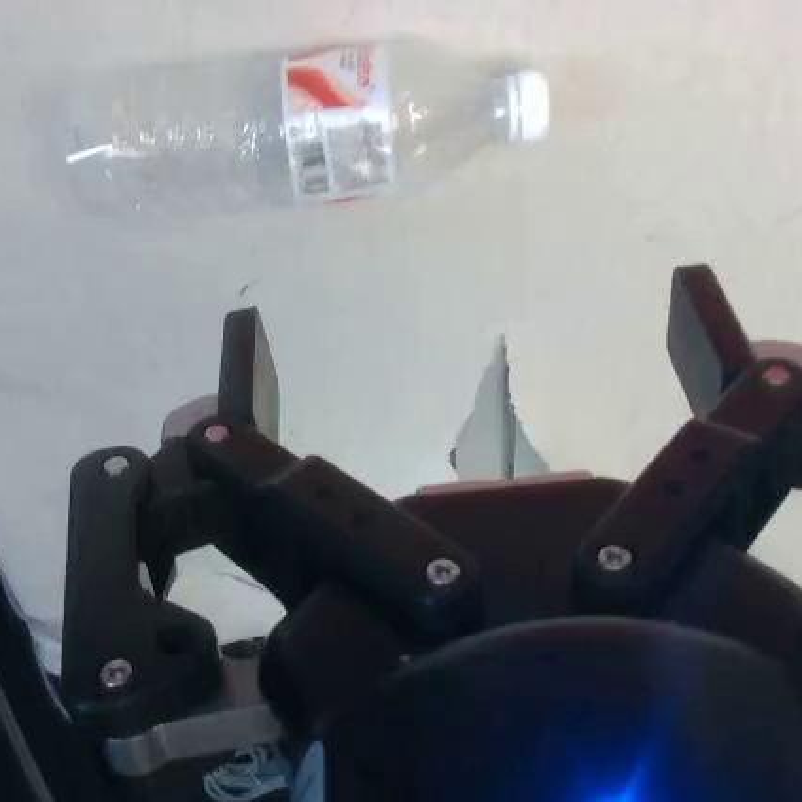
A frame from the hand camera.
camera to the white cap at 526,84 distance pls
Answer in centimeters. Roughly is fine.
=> 53cm
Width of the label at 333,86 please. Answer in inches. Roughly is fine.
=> 2in
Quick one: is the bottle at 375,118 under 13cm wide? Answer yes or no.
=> yes
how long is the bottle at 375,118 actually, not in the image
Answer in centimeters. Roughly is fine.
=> 24cm
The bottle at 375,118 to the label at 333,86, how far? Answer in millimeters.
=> 24mm
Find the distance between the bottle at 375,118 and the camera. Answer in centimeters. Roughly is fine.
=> 52cm
